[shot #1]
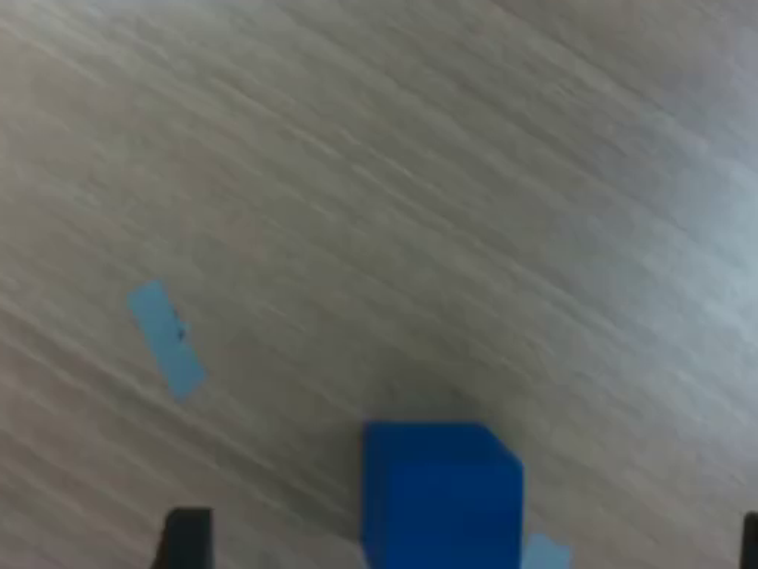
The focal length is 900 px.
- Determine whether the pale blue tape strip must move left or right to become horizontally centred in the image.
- Right
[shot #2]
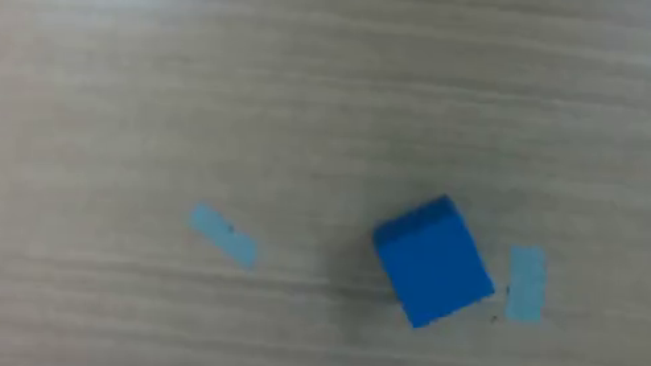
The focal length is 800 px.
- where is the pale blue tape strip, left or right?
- Left
